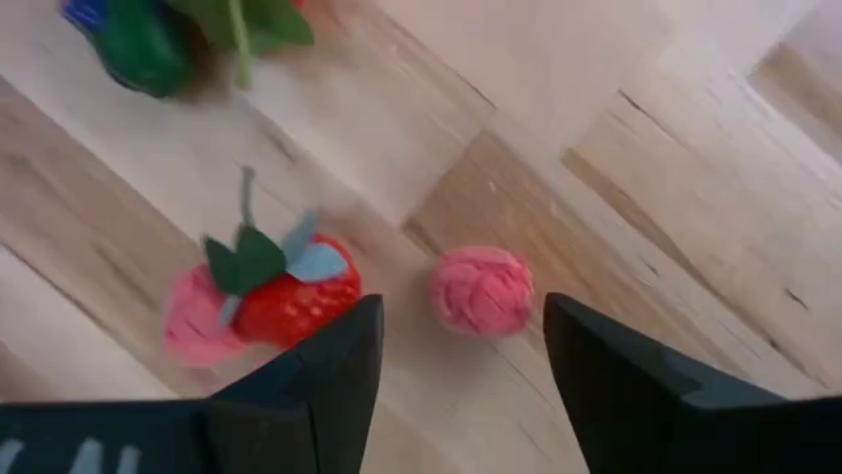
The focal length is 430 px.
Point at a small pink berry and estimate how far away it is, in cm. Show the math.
Location: (483, 290)
Edges: (429, 290), (533, 290)
Size in pixels = 533 − 429 = 104 px
Physical size ≈ 2.8 cm
Distance = focal length × physical size / size in pixels = 430 × 2.8 / 104 = 11.6 cm
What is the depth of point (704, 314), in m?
0.119
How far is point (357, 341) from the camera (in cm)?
7.9
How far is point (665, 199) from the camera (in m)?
0.116
